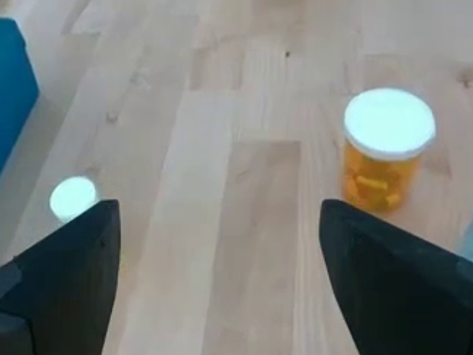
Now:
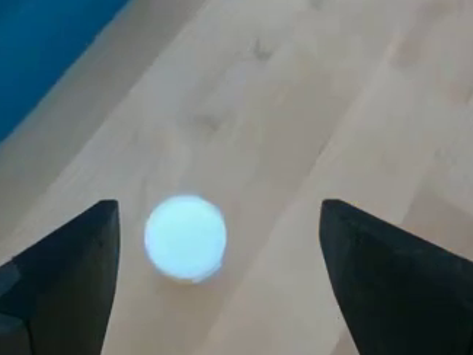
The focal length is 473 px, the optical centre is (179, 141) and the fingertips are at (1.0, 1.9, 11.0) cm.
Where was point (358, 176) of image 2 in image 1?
[195, 153]
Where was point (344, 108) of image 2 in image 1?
[172, 123]
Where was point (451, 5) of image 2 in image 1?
[211, 46]
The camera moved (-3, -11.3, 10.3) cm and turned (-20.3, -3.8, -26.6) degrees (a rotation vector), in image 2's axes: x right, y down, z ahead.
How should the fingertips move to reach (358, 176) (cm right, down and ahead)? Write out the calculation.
In image 1: (195, 153)
Lens distortion: small
Without the rotation = (195, 153) rotated by (20.3, 3.8, 26.6) degrees = (260, 0)
Disparity in y = 0 - 176 = -176 px
Pixels from centre = 0 - 141 = -141 px
Depth = (focal length × move down - pixels from centre × move ahead) / disparity = (473 × (-11.3) - (-141) × 10.3) / (-176) = (-5344.9 - (-1452.3)) / (-176) = -3892.6 / (-176) = 22.1 cm
Right of the camera = (x - centre x) × depth / focal length = (358 - 179) × 22.1 / 473 = 8.4 cm
Down from the camera = (y - centre y) × depth / focal length = (176 - 141) × 22.1 / 473 = 1.6 cm
Offset = (right, down, depth) - fingertips = (8.4, 1.6, 22.1) - (1.0, 1.9, 11.0) = (7.4, -0.3, 11.1) cm
Would the fingertips close on that exact spot? no
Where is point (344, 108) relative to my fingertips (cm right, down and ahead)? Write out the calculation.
In image 1: (172, 123)
Lens distortion: small
Without the rotation = (172, 123) rotated by (20.3, 3.8, 26.6) degrees = (254, -42)
Disparity in y = -42 - 108 = -150 px
Pixels from centre = -42 - 141 = -183 px
Depth = (focal length × move down - pixels from centre × move ahead) / disparity = (473 × (-11.3) - (-183) × 10.3) / (-150) = (-5344.9 - (-1884.9)) / (-150) = -3460 / (-150) = 23.1 cm
Right of the camera = (x - centre x) × depth / focal length = (344 - 179) × 23.1 / 473 = 8.1 cm
Down from the camera = (y - centre y) × depth / focal length = (108 - 141) × 23.1 / 473 = -1.6 cm
Offset = (right, down, depth) - fingertips = (8.1, -1.6, 23.1) - (1.0, 1.9, 11.0) = (7.1, -3.5, 12.1) cm
Would the fingertips close on that exact spot? no
